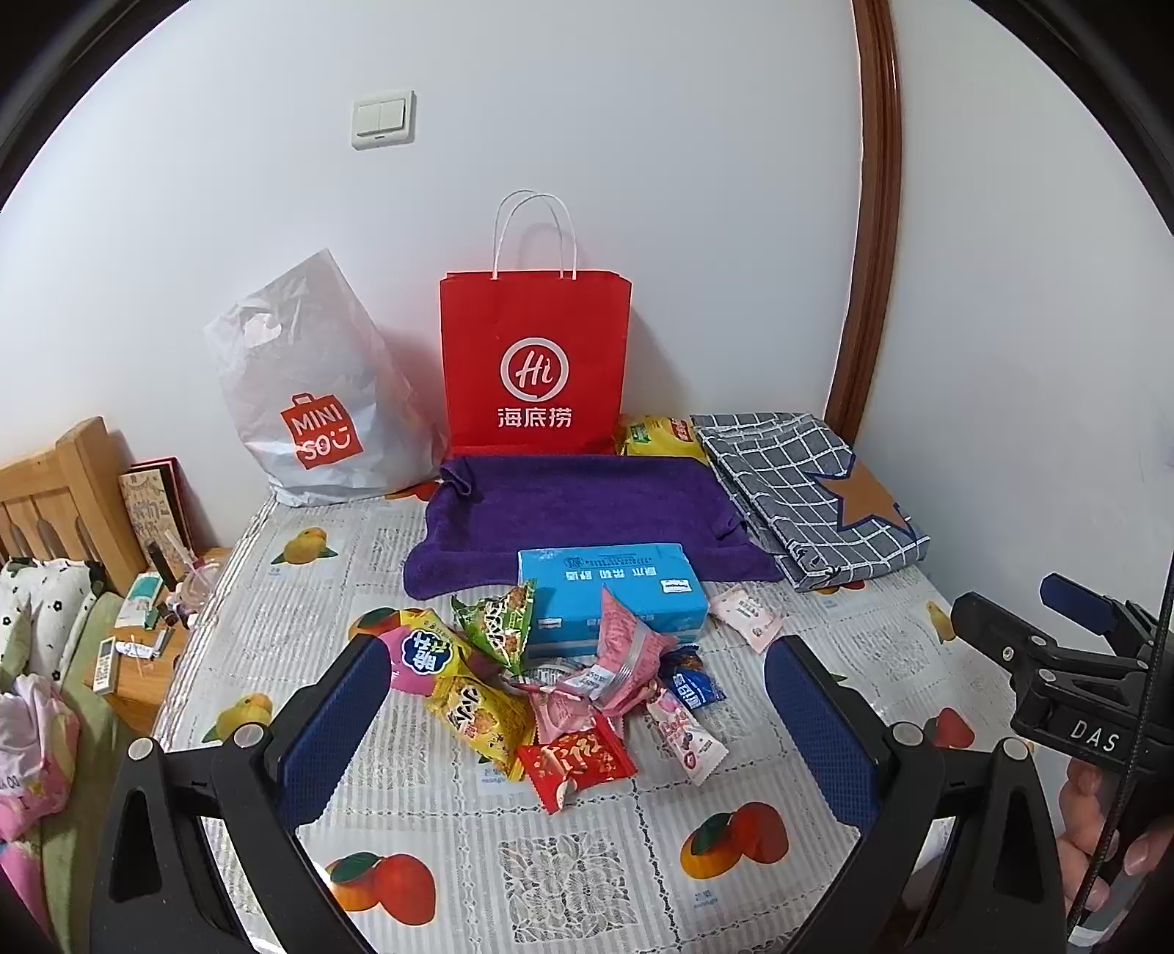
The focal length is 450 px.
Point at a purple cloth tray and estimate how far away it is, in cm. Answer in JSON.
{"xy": [588, 514], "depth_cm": 54.5}
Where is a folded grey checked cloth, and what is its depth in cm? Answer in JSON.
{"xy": [808, 492], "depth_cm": 57.9}
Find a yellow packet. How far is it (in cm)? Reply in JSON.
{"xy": [481, 716], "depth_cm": 27.6}
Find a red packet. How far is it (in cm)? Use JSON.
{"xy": [577, 764], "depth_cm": 26.2}
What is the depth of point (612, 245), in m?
0.566
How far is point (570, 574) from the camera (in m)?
0.374
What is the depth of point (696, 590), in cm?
37.0
